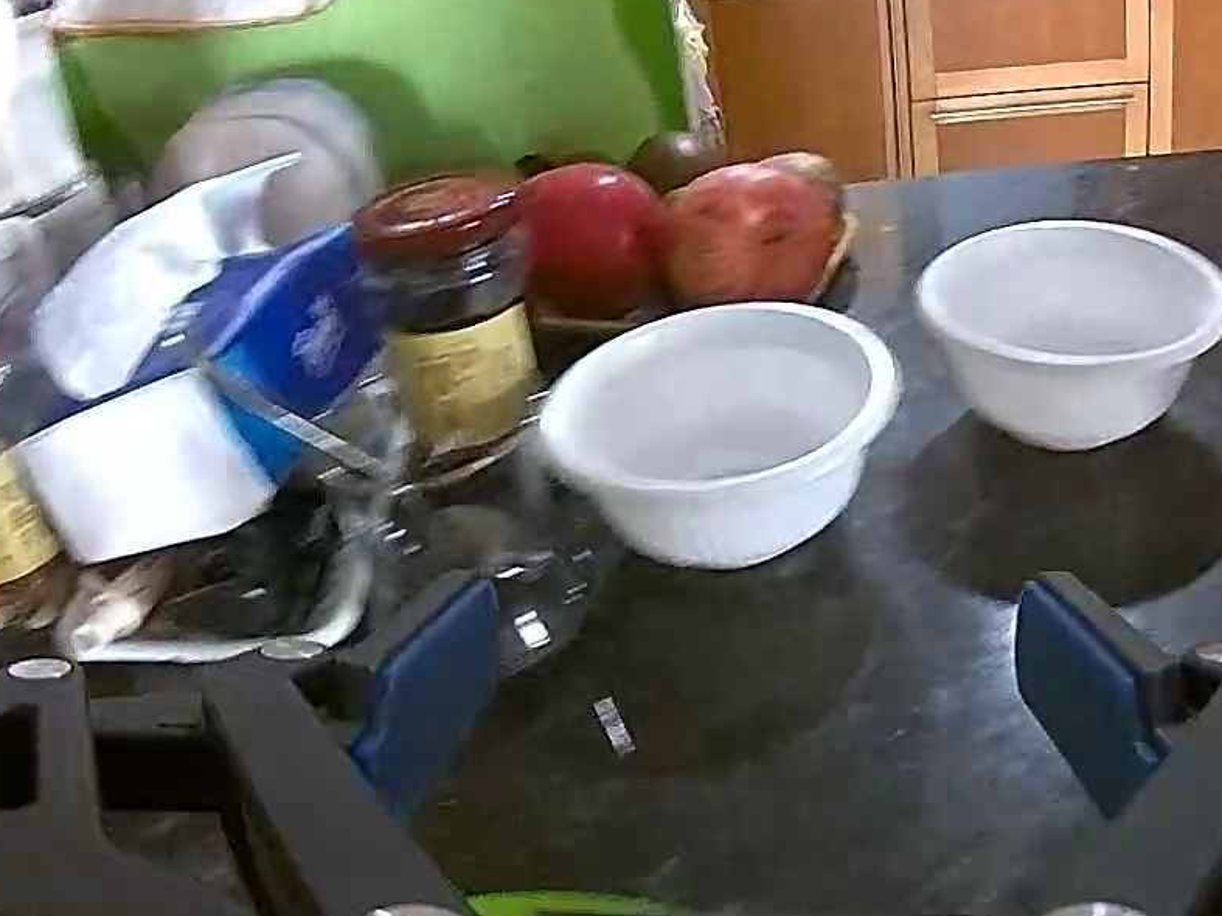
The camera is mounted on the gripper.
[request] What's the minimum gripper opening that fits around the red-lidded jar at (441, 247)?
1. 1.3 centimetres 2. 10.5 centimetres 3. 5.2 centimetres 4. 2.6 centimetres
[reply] 3
